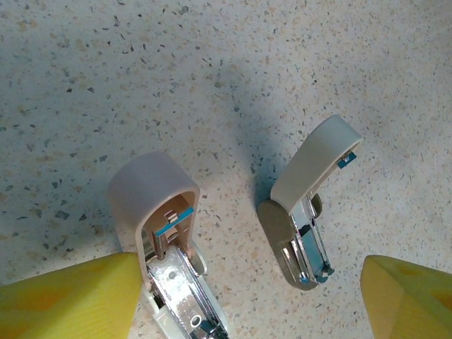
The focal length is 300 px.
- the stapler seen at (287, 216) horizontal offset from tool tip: 2 centimeters to the right
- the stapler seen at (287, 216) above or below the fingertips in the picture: above
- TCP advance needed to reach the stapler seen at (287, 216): 6 centimeters
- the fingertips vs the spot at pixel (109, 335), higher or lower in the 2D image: higher
